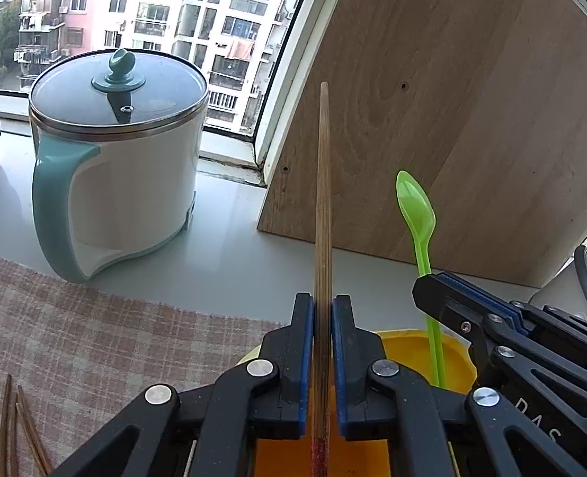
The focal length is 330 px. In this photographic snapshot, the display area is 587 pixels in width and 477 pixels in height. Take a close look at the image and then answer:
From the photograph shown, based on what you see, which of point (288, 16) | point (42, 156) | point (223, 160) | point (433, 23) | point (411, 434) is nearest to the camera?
point (411, 434)

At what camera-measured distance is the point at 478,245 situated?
407 mm

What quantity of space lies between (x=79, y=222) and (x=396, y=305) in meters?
0.335

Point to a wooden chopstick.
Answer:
(322, 215)

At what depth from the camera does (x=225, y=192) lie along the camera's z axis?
40.2 centimetres

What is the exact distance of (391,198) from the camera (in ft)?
1.159

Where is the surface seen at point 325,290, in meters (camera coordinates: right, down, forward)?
(0.012, 0.020, 0.125)

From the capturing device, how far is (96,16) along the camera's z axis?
0.301m

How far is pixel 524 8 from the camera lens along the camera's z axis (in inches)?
8.11

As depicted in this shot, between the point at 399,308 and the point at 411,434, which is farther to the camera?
the point at 399,308

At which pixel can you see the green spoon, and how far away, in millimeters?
(417, 210), 159 millimeters

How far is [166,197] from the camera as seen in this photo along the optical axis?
0.878 feet

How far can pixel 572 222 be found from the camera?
15.32 inches

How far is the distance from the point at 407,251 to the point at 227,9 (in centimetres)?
38.6

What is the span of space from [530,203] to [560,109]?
0.457 ft

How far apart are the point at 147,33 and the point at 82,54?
13.0 cm

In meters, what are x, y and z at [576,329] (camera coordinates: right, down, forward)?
(0.129, 0.045, 0.104)

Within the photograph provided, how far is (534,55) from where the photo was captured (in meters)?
0.238

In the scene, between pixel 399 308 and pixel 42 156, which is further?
pixel 399 308

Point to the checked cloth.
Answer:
(28, 311)
